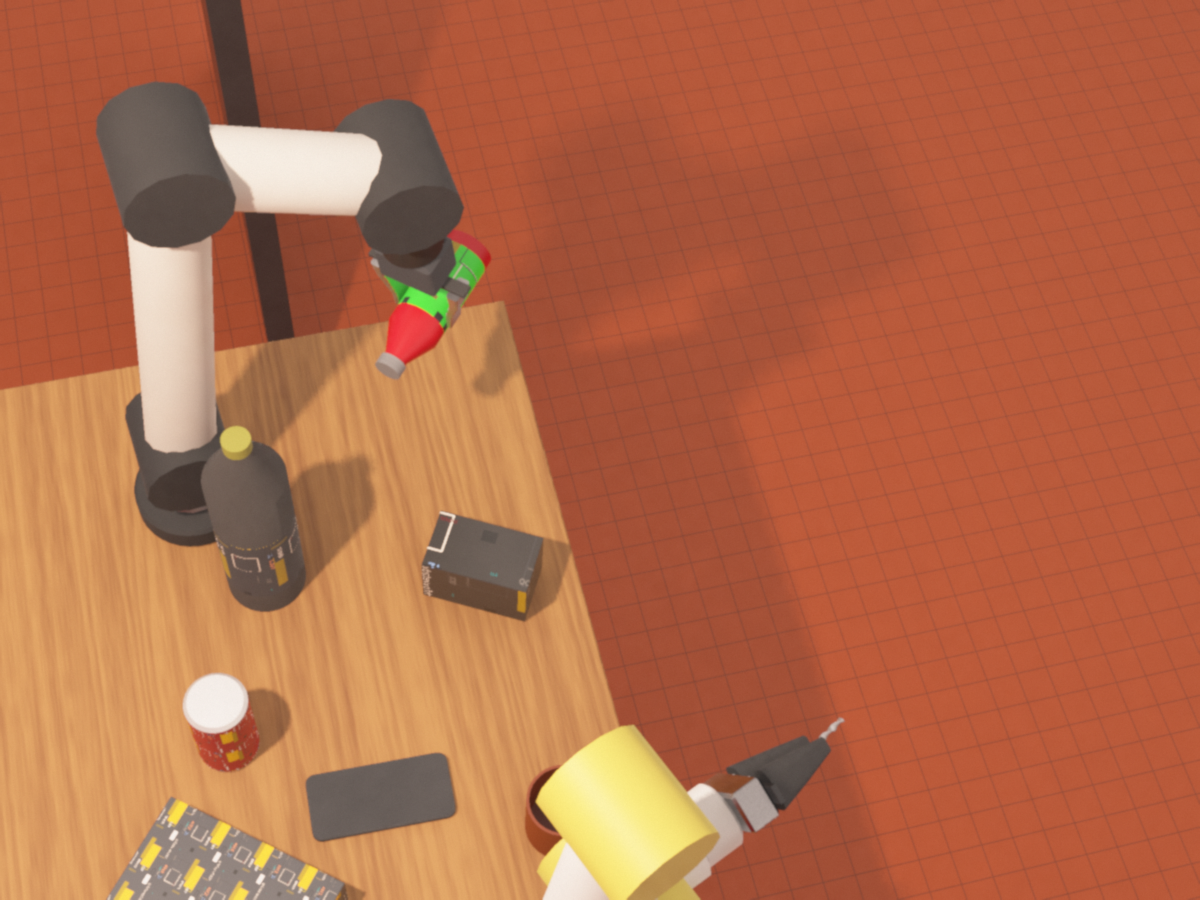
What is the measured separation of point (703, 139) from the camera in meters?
3.611

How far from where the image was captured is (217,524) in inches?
76.86

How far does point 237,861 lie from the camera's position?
1910 mm

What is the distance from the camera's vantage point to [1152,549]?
10.543ft

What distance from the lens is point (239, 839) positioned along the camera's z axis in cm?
192.1

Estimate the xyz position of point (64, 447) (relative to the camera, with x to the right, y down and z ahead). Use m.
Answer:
(-0.629, -0.003, 2.203)

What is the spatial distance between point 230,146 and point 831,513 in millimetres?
1747

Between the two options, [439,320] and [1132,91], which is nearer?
[439,320]

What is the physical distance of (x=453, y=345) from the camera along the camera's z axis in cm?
230.3

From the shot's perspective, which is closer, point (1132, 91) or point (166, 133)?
point (166, 133)

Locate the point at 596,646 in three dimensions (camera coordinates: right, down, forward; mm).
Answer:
(-4, 221, 2112)

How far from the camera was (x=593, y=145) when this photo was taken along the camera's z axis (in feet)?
11.776

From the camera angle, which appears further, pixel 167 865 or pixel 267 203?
pixel 167 865

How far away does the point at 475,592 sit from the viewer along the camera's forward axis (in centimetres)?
209.0

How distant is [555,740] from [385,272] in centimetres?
54.3

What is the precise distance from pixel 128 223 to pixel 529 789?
713 mm

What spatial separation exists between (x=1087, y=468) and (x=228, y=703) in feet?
6.081
